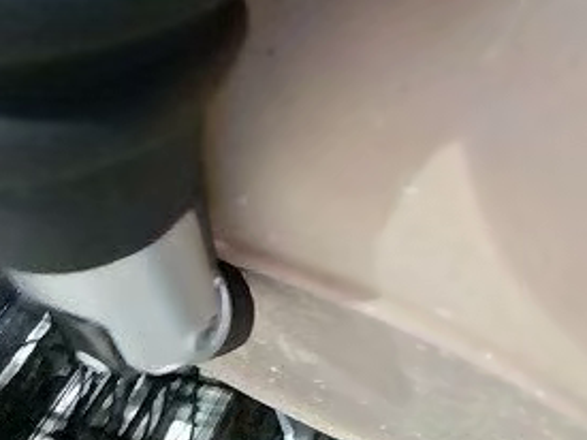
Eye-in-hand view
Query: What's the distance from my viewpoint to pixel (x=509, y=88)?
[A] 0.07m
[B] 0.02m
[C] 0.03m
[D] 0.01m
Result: [A] 0.07m
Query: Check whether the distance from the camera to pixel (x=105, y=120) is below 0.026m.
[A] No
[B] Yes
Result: [A] No
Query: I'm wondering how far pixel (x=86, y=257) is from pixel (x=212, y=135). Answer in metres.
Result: 0.02m
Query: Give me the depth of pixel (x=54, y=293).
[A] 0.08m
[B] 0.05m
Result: [A] 0.08m
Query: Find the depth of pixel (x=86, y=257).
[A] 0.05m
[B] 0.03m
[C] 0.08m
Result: [C] 0.08m
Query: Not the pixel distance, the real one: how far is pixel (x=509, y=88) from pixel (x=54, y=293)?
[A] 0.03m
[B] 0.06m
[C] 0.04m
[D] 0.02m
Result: [B] 0.06m
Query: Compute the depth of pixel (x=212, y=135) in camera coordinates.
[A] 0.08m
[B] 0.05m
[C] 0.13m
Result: [A] 0.08m
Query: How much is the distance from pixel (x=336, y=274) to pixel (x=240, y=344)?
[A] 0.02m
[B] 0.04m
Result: [B] 0.04m
